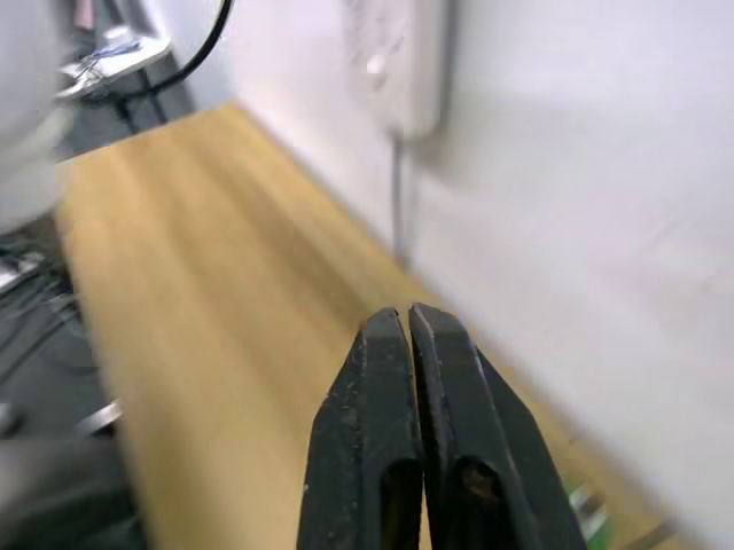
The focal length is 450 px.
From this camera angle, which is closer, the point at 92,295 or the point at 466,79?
the point at 466,79

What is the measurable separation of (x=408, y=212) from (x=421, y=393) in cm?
37.8

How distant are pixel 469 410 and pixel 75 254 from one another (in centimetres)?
54.9

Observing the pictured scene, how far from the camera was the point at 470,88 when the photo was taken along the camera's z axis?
28.5 cm

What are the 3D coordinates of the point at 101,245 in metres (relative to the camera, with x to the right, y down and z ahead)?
(-0.299, -0.029, 0.500)

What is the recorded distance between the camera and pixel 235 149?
605 millimetres

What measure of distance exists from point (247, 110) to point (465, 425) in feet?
2.286

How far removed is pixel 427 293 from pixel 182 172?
14.57 inches

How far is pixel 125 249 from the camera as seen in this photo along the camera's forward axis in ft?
1.613

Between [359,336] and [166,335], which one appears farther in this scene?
[166,335]

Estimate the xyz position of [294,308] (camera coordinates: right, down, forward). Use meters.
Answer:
(-0.068, 0.034, 0.415)

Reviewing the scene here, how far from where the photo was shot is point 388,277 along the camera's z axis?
43.3cm

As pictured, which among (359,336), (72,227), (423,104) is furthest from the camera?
(72,227)

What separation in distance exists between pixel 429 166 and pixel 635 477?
0.273 meters

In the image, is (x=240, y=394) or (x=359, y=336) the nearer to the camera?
(x=359, y=336)

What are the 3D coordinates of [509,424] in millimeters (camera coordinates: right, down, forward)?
(21, 22, 64)

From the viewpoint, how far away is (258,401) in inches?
13.99

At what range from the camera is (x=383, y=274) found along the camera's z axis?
0.436 m

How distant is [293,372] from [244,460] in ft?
0.248

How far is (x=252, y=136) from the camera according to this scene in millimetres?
622

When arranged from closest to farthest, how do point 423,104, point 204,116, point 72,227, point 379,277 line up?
point 423,104, point 379,277, point 72,227, point 204,116

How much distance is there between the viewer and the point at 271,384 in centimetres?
36.4

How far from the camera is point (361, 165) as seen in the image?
0.484 m
